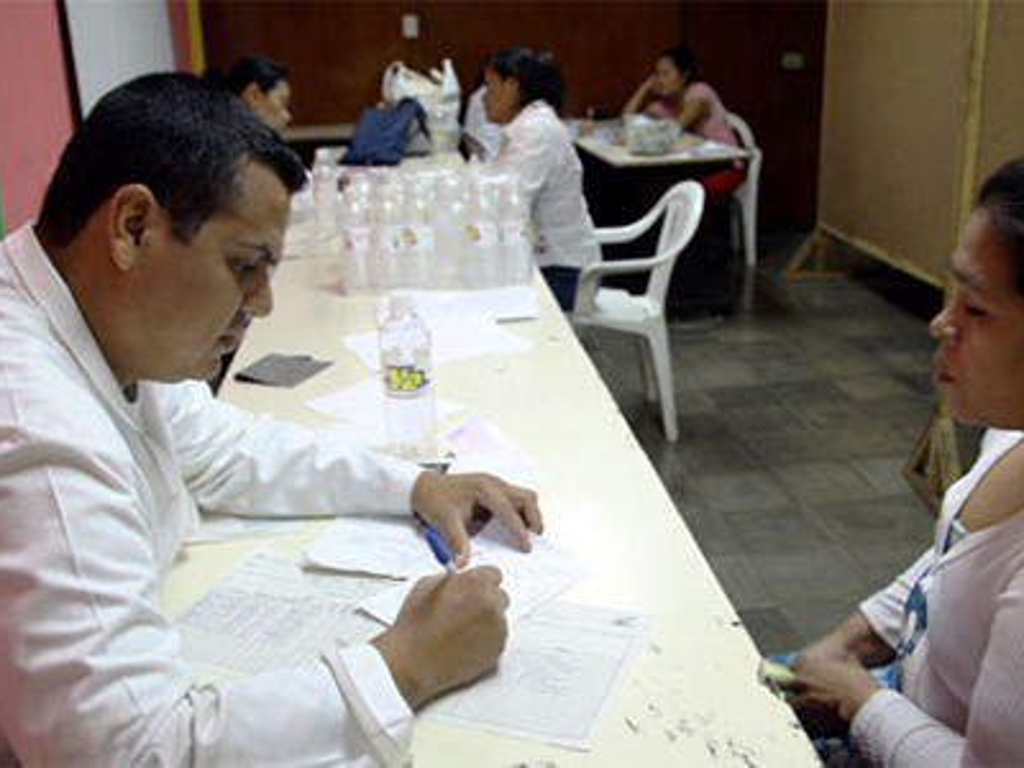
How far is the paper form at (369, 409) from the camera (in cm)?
192.1
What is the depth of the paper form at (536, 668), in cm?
110.6
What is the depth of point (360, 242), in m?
2.77
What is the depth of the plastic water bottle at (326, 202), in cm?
350.2
